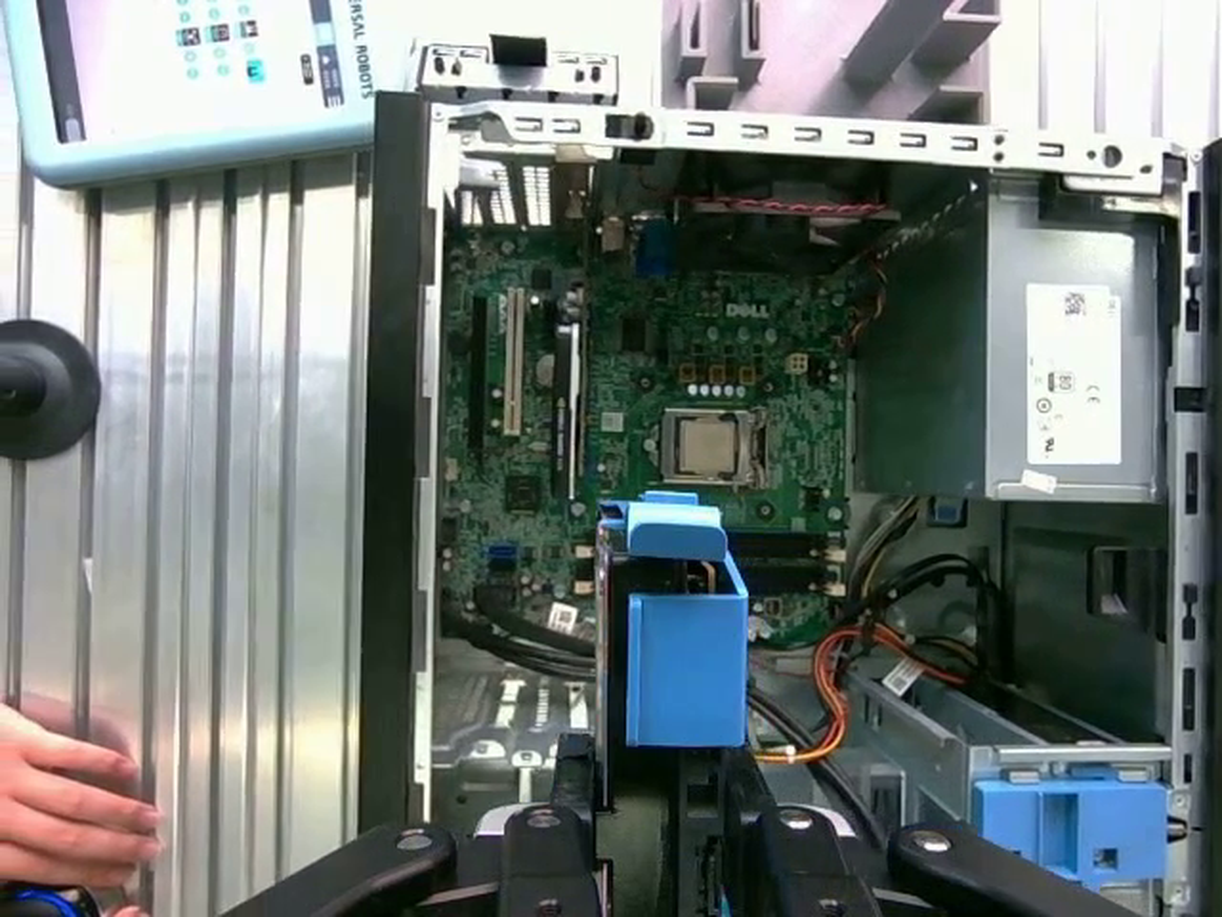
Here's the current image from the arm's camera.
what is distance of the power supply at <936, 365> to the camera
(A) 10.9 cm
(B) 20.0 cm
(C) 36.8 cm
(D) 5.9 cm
C
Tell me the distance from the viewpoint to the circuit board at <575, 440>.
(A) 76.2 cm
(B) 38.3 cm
B
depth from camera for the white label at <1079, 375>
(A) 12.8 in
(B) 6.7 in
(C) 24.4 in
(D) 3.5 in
A
